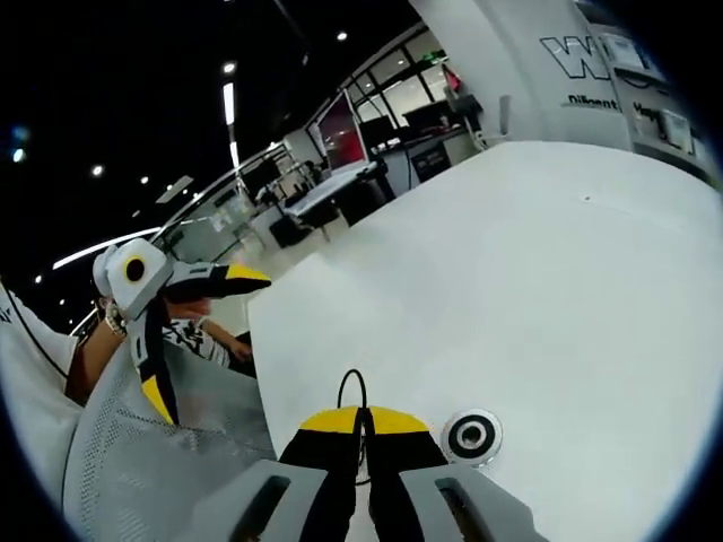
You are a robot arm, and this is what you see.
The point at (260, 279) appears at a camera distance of 21.4 cm.
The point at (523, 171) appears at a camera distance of 42.9 cm.
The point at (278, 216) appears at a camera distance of 296.6 cm.
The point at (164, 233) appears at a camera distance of 338.1 cm.
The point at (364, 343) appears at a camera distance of 26.0 cm.
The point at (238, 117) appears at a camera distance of 266.3 cm.
